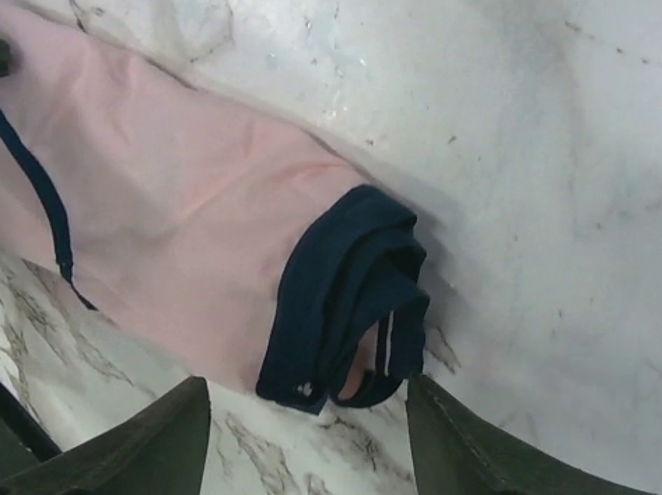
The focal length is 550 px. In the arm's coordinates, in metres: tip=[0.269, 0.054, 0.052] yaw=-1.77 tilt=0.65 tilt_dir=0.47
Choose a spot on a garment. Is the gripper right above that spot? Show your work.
Garment: pixel (192, 214)
Where the gripper would land: (317, 375)
Offset right in the picture ≈ -0.051 m
Offset up in the picture ≈ 0.040 m
Picture right, in the arm's axes = (cos(yaw), sin(yaw)) = (cos(-1.77), sin(-1.77)) = (-0.198, -0.980)
Picture up, in the arm's axes = (-sin(yaw), cos(yaw)) = (0.980, -0.198)
Move = offset right × picture right + offset up × picture up = -0.051 × (-0.198, -0.980) + 0.040 × (0.980, -0.198) = (0.049, 0.042) m
Goal = tip + move = (0.269, 0.054) + (0.049, 0.042) = (0.318, 0.096) m
Distance to move = √(0.049² + 0.042²) = 0.065 m
Lined up (within 0.02 m)? 0.065 ≥ 0.02, so no
